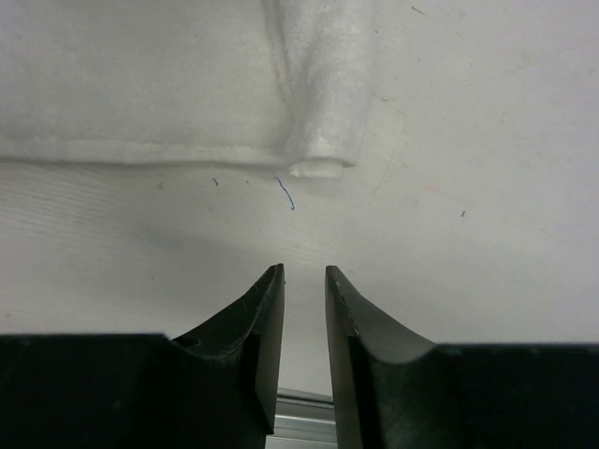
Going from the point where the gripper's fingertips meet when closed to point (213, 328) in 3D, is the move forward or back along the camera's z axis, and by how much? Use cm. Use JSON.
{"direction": "back", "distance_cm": 6.5}

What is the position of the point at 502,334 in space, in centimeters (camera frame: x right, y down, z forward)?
(16.1, 8.6, 30.2)

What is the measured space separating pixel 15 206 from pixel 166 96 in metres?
0.10

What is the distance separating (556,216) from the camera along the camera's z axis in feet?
0.95

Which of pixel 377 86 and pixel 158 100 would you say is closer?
pixel 158 100

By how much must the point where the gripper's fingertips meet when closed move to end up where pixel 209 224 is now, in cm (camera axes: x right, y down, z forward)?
(-6.0, -2.1, 8.1)

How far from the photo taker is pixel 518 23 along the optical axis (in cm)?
24.9

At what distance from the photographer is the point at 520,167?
27.3 cm

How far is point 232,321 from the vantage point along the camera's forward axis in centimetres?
8.9

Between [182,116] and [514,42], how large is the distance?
0.747 ft

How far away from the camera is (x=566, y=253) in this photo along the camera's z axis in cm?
30.0

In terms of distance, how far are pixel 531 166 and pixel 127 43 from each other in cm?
28.3

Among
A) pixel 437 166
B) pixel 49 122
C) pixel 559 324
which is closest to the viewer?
pixel 49 122

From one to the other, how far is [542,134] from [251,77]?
0.22 metres

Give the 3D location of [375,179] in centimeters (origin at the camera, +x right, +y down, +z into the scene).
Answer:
(4.6, -3.5, 24.9)

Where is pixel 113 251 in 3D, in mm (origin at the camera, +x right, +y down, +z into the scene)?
(-116, 12, 220)

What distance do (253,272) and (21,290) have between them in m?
0.14

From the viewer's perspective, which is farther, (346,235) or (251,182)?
(346,235)

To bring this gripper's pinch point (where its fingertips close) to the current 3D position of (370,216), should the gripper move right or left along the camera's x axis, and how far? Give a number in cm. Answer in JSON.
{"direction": "right", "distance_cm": 4.5}

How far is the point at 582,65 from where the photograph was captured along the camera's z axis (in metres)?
0.27

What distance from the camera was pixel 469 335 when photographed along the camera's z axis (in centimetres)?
29.5

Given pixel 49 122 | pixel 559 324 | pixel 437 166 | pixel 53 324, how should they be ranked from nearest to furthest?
pixel 49 122 < pixel 53 324 < pixel 437 166 < pixel 559 324

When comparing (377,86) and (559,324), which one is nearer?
(377,86)

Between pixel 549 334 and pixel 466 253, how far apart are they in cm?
12.0

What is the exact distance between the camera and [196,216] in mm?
227

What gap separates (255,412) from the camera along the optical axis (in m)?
0.08

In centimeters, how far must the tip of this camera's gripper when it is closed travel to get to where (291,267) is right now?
10.0
